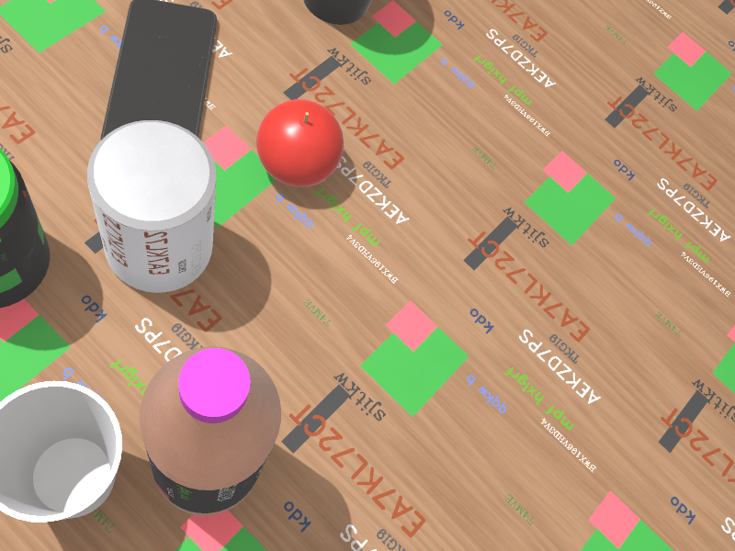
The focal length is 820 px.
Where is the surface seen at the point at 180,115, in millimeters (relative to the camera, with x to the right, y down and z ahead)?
(-140, -120, 613)

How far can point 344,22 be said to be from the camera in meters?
0.682

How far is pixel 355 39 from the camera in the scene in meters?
0.681

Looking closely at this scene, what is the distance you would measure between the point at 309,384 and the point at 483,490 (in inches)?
5.51

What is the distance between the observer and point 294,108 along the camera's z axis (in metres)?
0.577

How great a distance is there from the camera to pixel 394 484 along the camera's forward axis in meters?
0.549

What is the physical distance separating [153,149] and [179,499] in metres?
0.204

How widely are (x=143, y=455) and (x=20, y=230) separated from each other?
0.160 m

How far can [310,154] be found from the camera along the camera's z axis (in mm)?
572

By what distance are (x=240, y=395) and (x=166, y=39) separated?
0.385 m

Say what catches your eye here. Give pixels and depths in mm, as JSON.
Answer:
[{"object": "bottle", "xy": [209, 428], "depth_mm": 364}, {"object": "cup", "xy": [56, 452], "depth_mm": 511}, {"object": "can", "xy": [153, 204], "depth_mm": 472}, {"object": "phone", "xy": [162, 65], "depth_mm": 626}]

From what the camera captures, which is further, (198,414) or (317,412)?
(317,412)

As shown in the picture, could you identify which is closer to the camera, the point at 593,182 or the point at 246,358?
the point at 246,358

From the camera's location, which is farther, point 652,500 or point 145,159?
point 652,500

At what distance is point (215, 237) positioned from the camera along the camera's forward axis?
59.0 centimetres

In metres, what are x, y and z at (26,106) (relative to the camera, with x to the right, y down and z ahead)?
(-0.251, -0.124, 0.600)

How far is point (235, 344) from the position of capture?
563mm

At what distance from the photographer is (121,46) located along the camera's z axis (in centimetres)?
62.6
